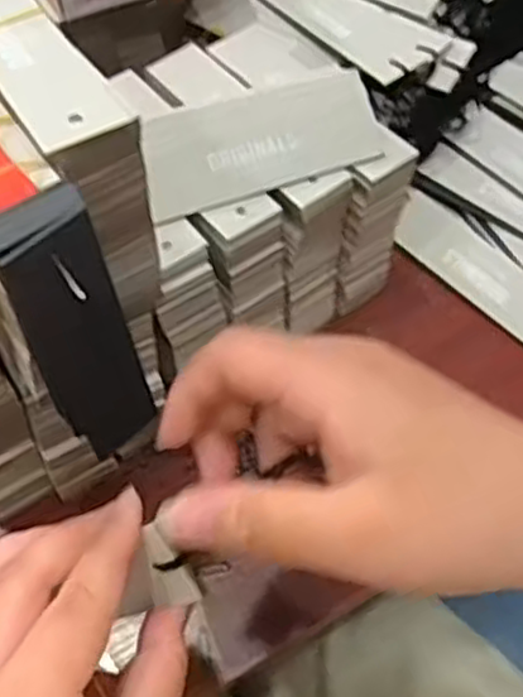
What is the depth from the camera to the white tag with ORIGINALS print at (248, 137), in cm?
40.3
